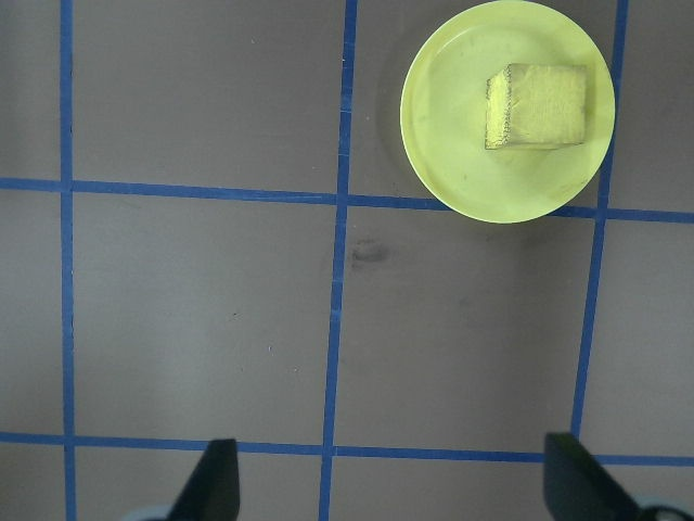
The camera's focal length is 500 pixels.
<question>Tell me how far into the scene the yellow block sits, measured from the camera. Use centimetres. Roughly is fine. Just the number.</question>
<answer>39</answer>
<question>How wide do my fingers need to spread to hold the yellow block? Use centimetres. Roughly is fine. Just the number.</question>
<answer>8</answer>
